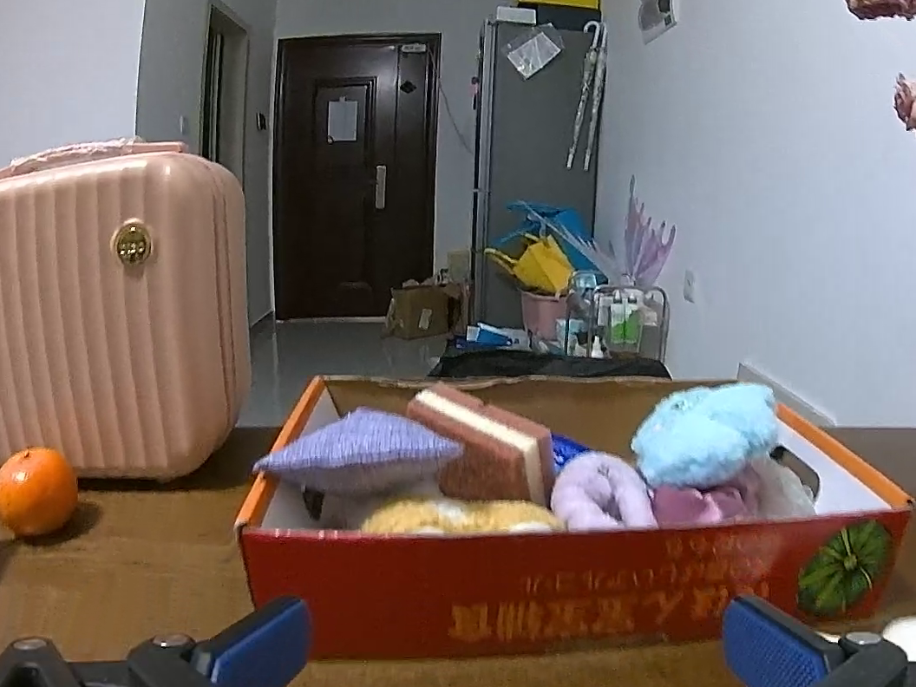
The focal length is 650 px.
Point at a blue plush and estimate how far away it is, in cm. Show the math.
Position in the image: (703, 435)
Opposite edges: (631, 445), (777, 429)
Size in the image = √((777 - 631)² + (445 - 429)²) = 147 px
Actual size ≈ 8.3 cm
Depth = focal length × actual size / size in the image = 650 × 8.3 / 147 = 36.7 cm
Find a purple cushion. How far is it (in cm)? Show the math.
Position in the image: (370, 450)
Opposite edges: (273, 451), (461, 451)
Size in the image = 461 - 273 = 188 px
Actual size ≈ 9.2 cm
Depth = focal length × actual size / size in the image = 650 × 9.2 / 188 = 31.8 cm
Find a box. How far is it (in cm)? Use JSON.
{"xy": [384, 598], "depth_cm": 26.9}
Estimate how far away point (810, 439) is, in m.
0.400
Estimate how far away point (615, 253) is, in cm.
262.3
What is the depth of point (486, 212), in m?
2.853
